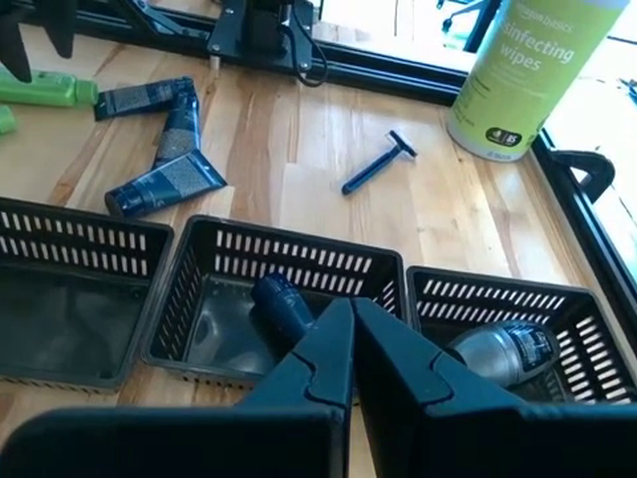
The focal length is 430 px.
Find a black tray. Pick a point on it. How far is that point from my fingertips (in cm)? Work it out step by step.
Where the fingertips would meet: pixel (358, 313), depth ≈ 10.9 cm
Black tray: pixel (20, 294), depth ≈ 28.9 cm
Ahead = object depth − fingertip depth = 28.9 − 10.9 = 18.0 cm
Right of the fingertips ≈ -21.1 cm
Down from the fingertips ≈ 1.8 cm
Distance = √(ahead² + right² + down²) = √(18.0² + (-21.1)² + 1.8²) = 27.8 cm
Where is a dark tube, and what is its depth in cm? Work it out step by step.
Pixel: (146, 98)
Opposite edges: (95, 107), (178, 93)
Size in pixels = √((178 − 95)² + (107 − 93)²) = 84 px
Real size ≈ 8.2 cm
Depth = focal length × real size ÷ size in pixels = 430 × 8.2 ÷ 84 = 42.0 cm
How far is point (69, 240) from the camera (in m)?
0.29
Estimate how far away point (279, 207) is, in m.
0.39
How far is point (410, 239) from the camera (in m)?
0.40
